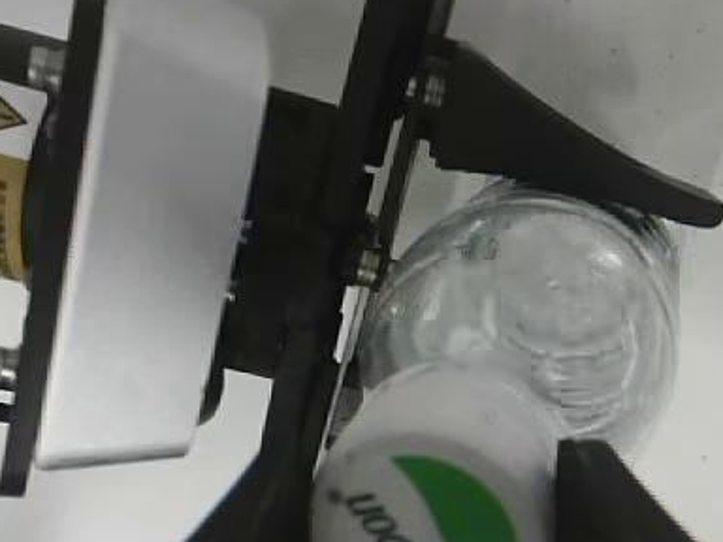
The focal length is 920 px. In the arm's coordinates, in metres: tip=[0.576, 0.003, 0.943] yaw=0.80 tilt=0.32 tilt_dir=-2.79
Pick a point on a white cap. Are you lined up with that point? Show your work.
White cap: at (432, 537)
Spot straight below the gripper: (437, 509)
Error right in the image ≈ 0.001 m
Error up in the image ≈ 0.000 m
Image right, in the arm's axes = (cos(yaw), sin(yaw)) = (cos(0.80), sin(0.80)) = (0.697, 0.717)
Image up, in the arm's axes = (-sin(yaw), cos(yaw)) = (-0.717, 0.697)
Move = error right * image right + error up * image up = 0.001 * (0.697, 0.717) + 0.000 * (-0.717, 0.697) = (0.001, 0.001) m
Target = tip + move = (0.576, 0.003) + (0.001, 0.001) = (0.577, 0.004) m
Distance to move = sqrt(0.001^2 + 0.001^2) = 0.001 m
Lined up (within 0.02 m)? 0.001 < 0.02, so yes
